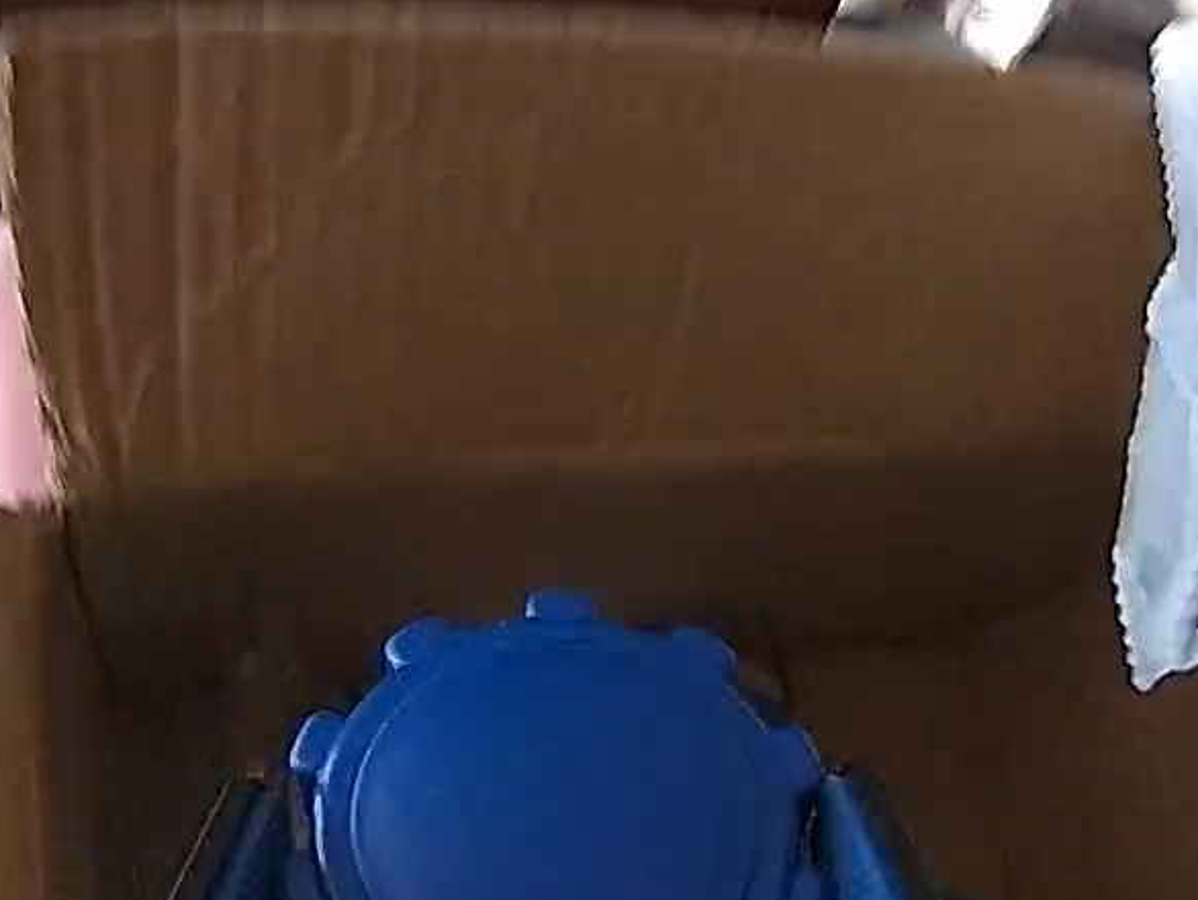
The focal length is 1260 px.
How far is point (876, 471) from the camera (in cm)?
24.6
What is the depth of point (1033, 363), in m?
0.236
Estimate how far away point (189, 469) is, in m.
0.200
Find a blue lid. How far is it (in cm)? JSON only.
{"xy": [553, 890], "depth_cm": 10.8}
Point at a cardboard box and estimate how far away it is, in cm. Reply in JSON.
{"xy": [757, 338], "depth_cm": 21.5}
